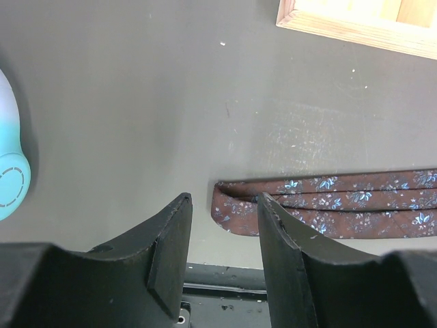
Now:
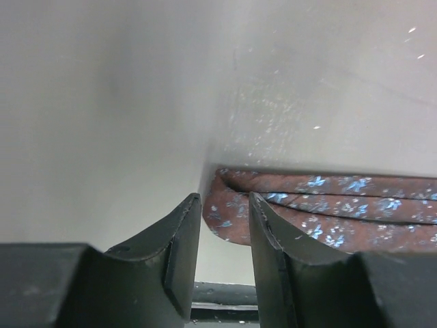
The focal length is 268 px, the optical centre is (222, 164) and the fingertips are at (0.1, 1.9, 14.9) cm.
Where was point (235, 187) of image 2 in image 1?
[230, 193]
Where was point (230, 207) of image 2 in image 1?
[226, 206]
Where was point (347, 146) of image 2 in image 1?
[319, 156]
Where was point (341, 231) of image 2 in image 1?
[322, 221]
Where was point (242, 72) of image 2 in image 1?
[233, 116]
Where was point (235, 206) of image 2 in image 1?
[229, 205]
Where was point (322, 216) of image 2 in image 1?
[304, 210]
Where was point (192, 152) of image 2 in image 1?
[201, 172]
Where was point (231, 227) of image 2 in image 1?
[229, 220]
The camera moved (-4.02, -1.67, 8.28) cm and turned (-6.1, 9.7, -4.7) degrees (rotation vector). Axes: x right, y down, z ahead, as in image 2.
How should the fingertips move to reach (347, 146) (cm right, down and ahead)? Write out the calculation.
Same point in image 1: (319, 156)
Lens distortion: small
Without the rotation = (319, 156) rotated by (6.1, -9.7, 4.7) degrees = (272, 134)
Parallax in x = 272 − 347 = -75 px
Pixels from centre = 272 − 222 = 50 px
Depth = (focal length × move right − pixels from centre × move ahead) / parallax = (268 × (-4.02) − 50 × 8.28) / (-75) = (-1077.36 − 414) / (-75) = -1491.36 / (-75) = 19.9 cm
Right of the camera = (x − centre x) × depth / focal length = (347 − 222) × 19.9 / 268 = 9.3 cm
Down from the camera = (y − centre y) × depth / focal length = (146 − 164) × 19.9 / 268 = -1.3 cm
Offset = (right, down, depth) − fingertips = (9.3, -1.3, 19.9) − (0.1, 1.9, 14.9) = (9.2, -3.2, 5.0) cm
Is that point where the fingertips would close? no
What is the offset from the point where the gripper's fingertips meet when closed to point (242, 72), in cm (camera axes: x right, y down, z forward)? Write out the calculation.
Same point in image 1: (233, 116)
Lens distortion: small
Without the rotation = (233, 116) rotated by (6.1, -9.7, 4.7) degrees = (192, 85)
Parallax in x = 192 − 242 = -50 px
Pixels from centre = 192 − 222 = -30 px
Depth = (focal length × move right − pixels from centre × move ahead) / parallax = (268 × (-4.02) − (-30) × 8.28) / (-50) = (-1077.36 − (-248.4)) / (-50) = -828.96 / (-50) = 16.6 cm
Right of the camera = (x − centre x) × depth / focal length = (242 − 222) × 16.6 / 268 = 1.2 cm
Down from the camera = (y − centre y) × depth / focal length = (72 − 164) × 16.6 / 268 = -5.7 cm
Offset = (right, down, depth) − fingertips = (1.2, -5.7, 16.6) − (0.1, 1.9, 14.9) = (1.1, -7.6, 1.7) cm
Is that point where the fingertips would close? no
